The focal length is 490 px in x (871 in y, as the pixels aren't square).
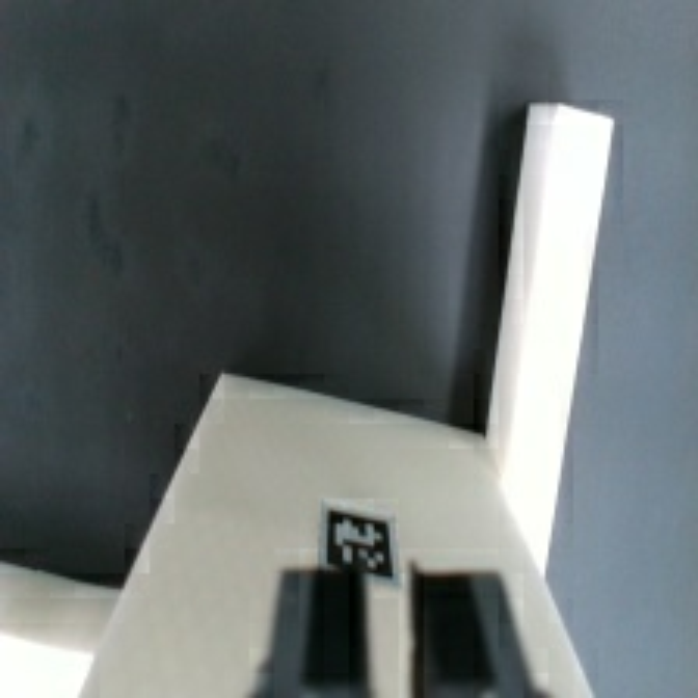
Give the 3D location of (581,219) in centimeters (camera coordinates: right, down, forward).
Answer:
(8.4, -2.6, 18.3)

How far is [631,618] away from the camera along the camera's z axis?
0.242 metres

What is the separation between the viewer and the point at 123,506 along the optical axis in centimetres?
22.7

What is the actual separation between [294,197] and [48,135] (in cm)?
10.1

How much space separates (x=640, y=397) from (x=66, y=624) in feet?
0.858

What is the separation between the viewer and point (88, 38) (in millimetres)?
198

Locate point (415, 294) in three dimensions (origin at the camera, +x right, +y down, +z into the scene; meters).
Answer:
(0.027, -0.012, 0.216)

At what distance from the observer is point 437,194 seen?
0.210 m

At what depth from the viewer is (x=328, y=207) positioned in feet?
0.689

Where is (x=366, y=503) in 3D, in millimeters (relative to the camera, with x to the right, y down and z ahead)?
(4, 31, 169)

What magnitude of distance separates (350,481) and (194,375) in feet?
0.274

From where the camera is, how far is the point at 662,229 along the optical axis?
21.5cm

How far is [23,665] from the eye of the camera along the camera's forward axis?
207mm

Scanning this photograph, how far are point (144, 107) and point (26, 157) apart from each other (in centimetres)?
5.1

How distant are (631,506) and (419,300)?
117mm

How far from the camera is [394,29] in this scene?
0.200 m

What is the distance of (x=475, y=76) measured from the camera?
20.4cm

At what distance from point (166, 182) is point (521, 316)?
0.149 meters
